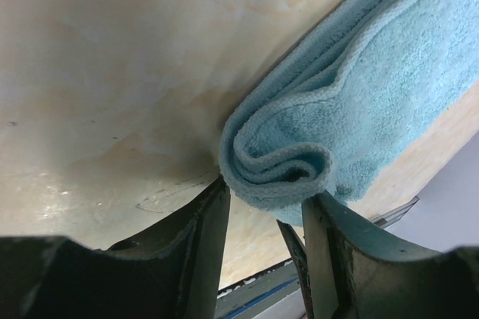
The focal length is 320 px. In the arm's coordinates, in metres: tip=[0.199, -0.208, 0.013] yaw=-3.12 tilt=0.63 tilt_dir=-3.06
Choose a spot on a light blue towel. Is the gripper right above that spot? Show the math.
Light blue towel: pixel (388, 61)
Where the gripper would land: (248, 167)
Gap right in the picture ≈ 0.068 m
Gap up in the picture ≈ 0.043 m
Picture right, in the arm's axes = (cos(yaw), sin(yaw)) = (cos(-3.12), sin(-3.12)) = (-1.000, -0.022)
Picture up, in the arm's axes = (-sin(yaw), cos(yaw)) = (0.022, -1.000)
Move = gap right × picture right + gap up × picture up = 0.068 × (-1.000, -0.022) + 0.043 × (0.022, -1.000) = (-0.067, -0.044) m
Goal = tip + move = (0.199, -0.208) + (-0.067, -0.044) = (0.132, -0.252) m
Length of the move = √((-0.067)² + (-0.044)²) = 0.080 m
Lined up (within 0.02 m)? 0.080 ≥ 0.02, so no
